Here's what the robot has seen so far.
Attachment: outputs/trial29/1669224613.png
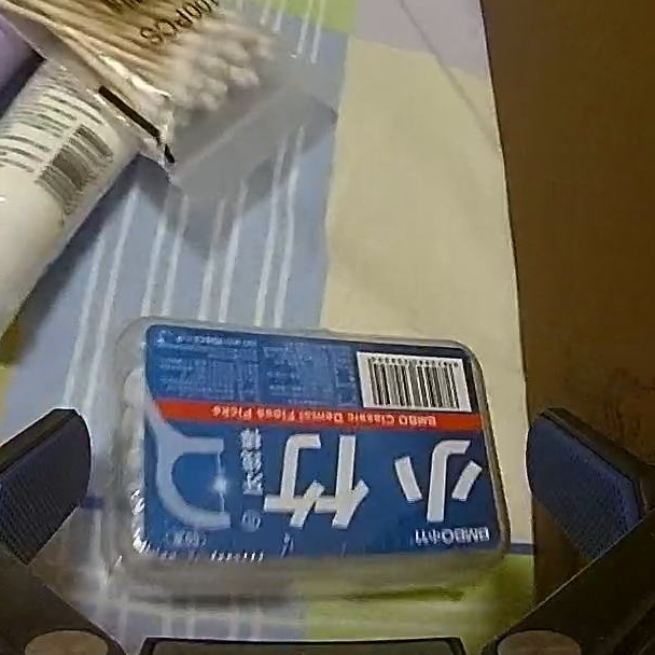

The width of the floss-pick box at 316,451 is 5.7 centimetres.
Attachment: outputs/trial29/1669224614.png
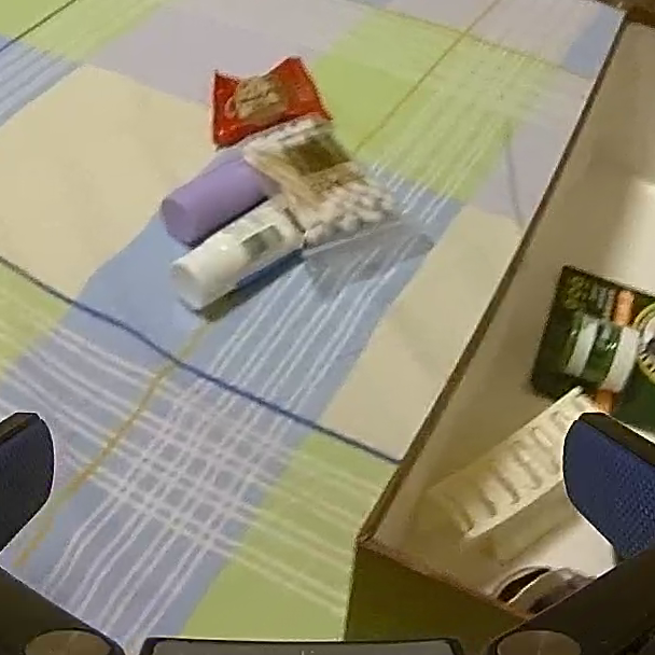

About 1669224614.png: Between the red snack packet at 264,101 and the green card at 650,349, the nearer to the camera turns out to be the green card.
